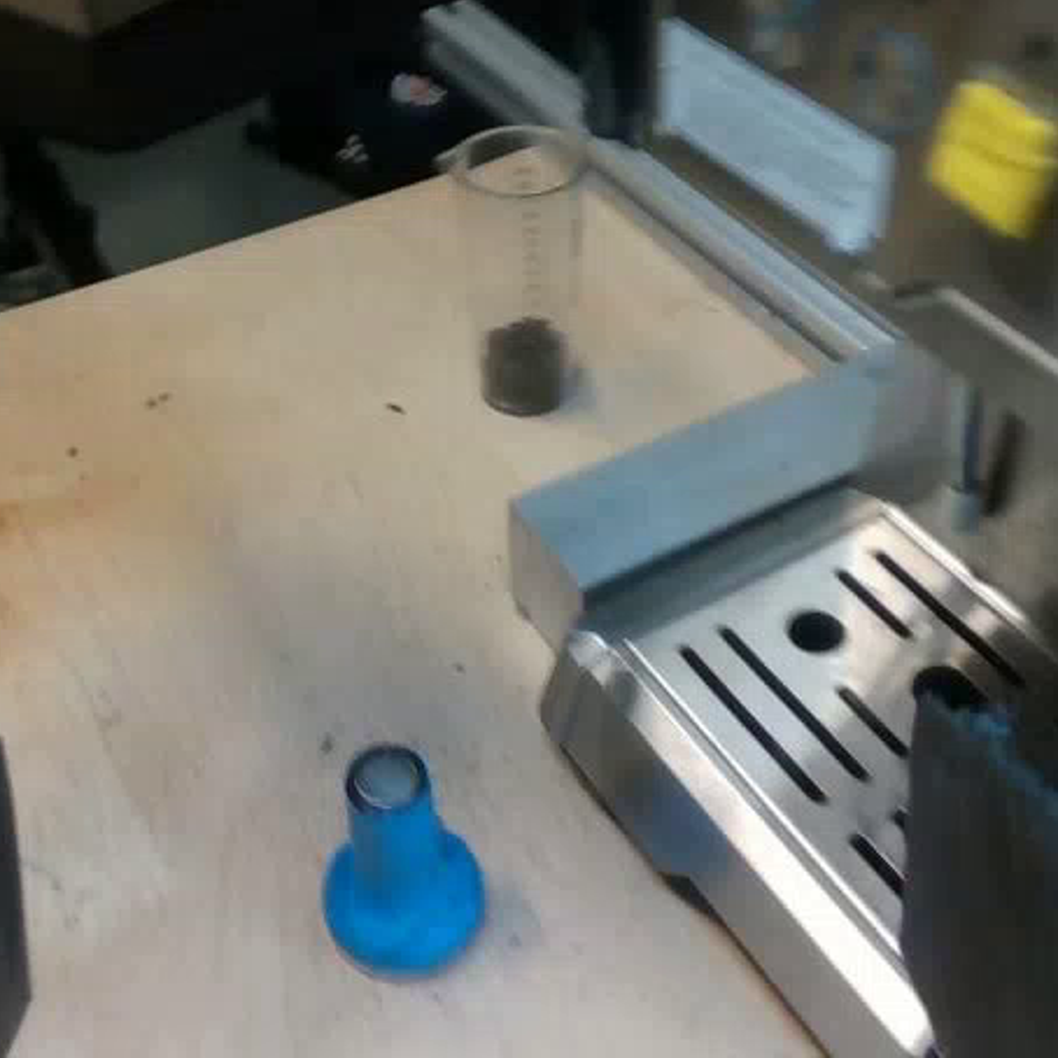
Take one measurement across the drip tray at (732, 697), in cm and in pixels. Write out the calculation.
True size ~ 13.2 cm
Opposite edges: (702, 892), (988, 598)
Size in pixels = sqrt((988 - 702)**2 + (892 - 598)**2) = 410 px
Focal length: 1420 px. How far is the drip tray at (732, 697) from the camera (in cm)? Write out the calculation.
Depth = focal length * true size / size in pixels = 1420 * 13.2 / 410 = 45.7 cm
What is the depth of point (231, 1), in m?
1.06
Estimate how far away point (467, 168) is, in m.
0.56
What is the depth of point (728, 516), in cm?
49.4
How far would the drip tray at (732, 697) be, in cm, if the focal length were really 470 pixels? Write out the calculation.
Depth = focal length * true size / size in pixels = 470 * 13.2 / 410 = 15.1 cm
